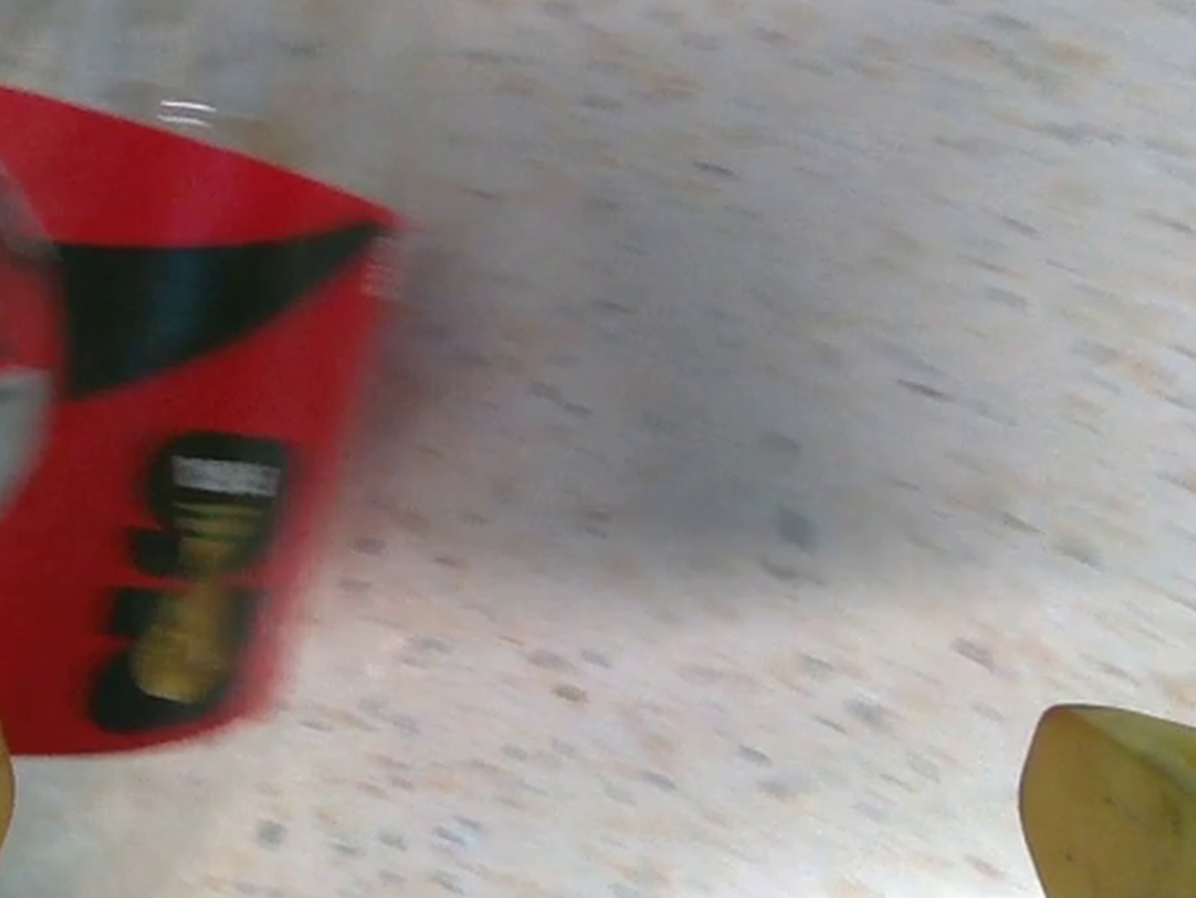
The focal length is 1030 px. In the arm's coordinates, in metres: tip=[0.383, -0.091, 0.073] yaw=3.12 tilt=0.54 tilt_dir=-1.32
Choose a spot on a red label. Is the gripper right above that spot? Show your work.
Red label: at (61, 338)
Going straight down, the gripper lands at: (578, 630)
Error right in the image ≈ -0.044 m
Error up in the image ≈ 0.039 m
Image right, in the arm's axes = (cos(yaw), sin(yaw)) = (cos(3.12), sin(3.12)) = (-1.000, 0.022)
Image up, in the arm's axes = (-sin(yaw), cos(yaw)) = (-0.022, -1.000)
Move = error right × image right + error up × image up = -0.044 × (-1.000, 0.022) + 0.039 × (-0.022, -1.000) = (0.043, -0.040) m
Target = tip + move = (0.383, -0.091) + (0.043, -0.040) = (0.426, -0.131) m
Length of the move = √(0.043² + (-0.040)²) = 0.059 m
Lined up (within 0.02 m)? 0.059 ≥ 0.02, so no
